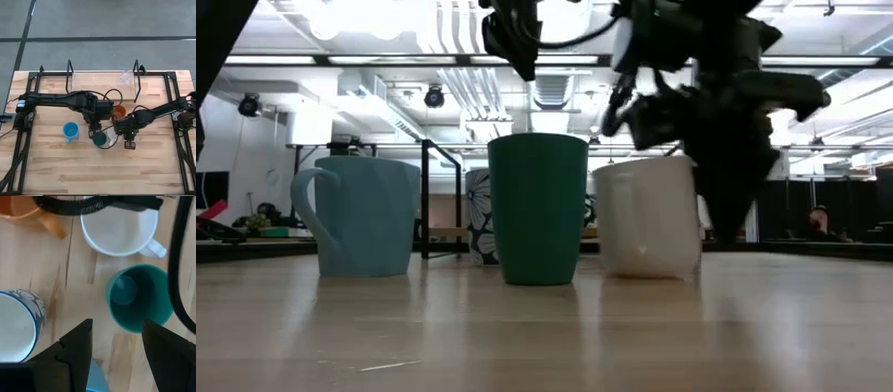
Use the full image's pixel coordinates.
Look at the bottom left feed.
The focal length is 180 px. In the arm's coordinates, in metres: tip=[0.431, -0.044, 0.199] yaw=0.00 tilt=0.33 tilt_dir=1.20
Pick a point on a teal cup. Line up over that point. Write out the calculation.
Teal cup: pixel (138, 305)
Spot straight below the gripper: (95, 302)
Gap right in the image ≈ 0.065 m
Gap up in the image ≈ -0.003 m
Image right, in the arm's axes = (cos(yaw), sin(yaw)) = (cos(0.00), sin(0.00)) = (1.000, 0.000)
Image up, in the arm's axes = (-sin(yaw), cos(yaw)) = (0.000, 1.000)
Move = gap right · image right + gap up · image up = 0.065 · (1.000, 0.000) + (-0.003) · (0.000, 1.000) = (0.065, -0.003) m
Goal = tip + move = (0.431, -0.044) + (0.065, -0.003) = (0.496, -0.047) m
Distance to move = √(0.065² + (-0.003)²) = 0.065 m
Lined up before the move (within 0.02 m)? 0.065 ≥ 0.02, so no
